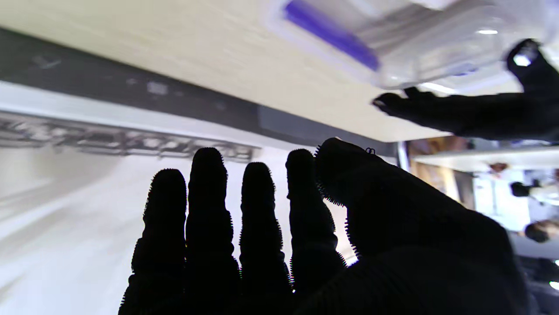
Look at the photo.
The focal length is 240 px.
What depth would a depth sensor at the camera report for the point at [95, 165]?
1) 21.4 in
2) 12.7 in
3) 4.5 in
4) 7.5 in
-> 2) 12.7 in
Is the container located at [419, 48] out past 6 in from the camera?
1) Yes
2) No
-> 1) Yes
How far from the camera would you say the point at [40, 203] is?
1) 18.5 in
2) 6.3 in
3) 10.8 in
-> 3) 10.8 in
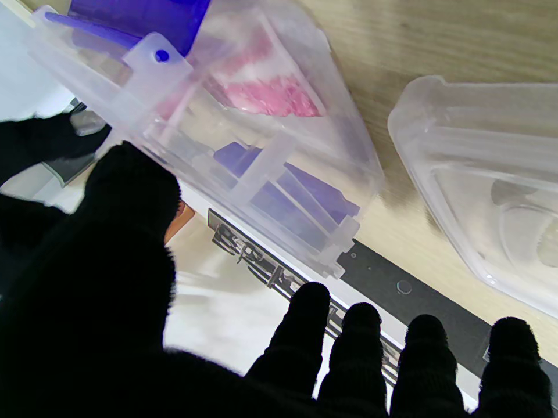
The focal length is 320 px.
What depth would a depth sensor at the camera report for the point at [529, 294]?
1) 11.8 in
2) 5.7 in
-> 2) 5.7 in
Is the point at [493, 24] out past 1 in from the camera?
1) No
2) Yes
-> 2) Yes
How far from the camera would you say the point at [457, 205] is?
1) 4.9 in
2) 2.5 in
3) 9.7 in
-> 1) 4.9 in
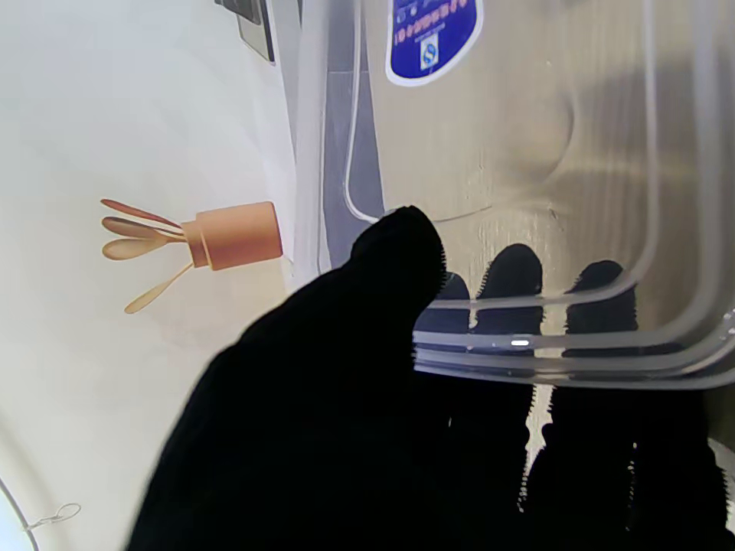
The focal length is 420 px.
What depth would a depth sensor at the camera report for the blue sticker located at [432, 35]?
1) 1.9 in
2) 3.1 in
3) 4.9 in
4) 7.8 in
-> 4) 7.8 in
Is the point at [247, 316] out past 30 in from the camera?
1) Yes
2) No
-> 2) No
How far from the camera would you say the point at [63, 231] is?
1) 17.0 in
2) 10.1 in
-> 1) 17.0 in
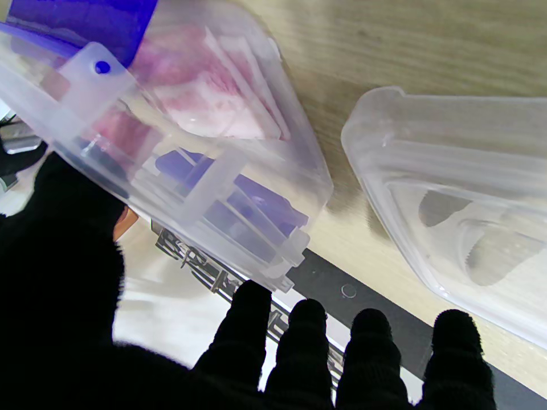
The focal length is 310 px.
What depth would a depth sensor at the camera report for the point at [428, 194]?
1) 4.3 in
2) 6.2 in
-> 1) 4.3 in
Is the point at [225, 220] out past 5 in from the camera?
1) No
2) Yes
-> 1) No
How far from the camera would you say the point at [225, 57] is?
1) 15.7 in
2) 4.4 in
3) 8.3 in
4) 2.3 in
-> 2) 4.4 in
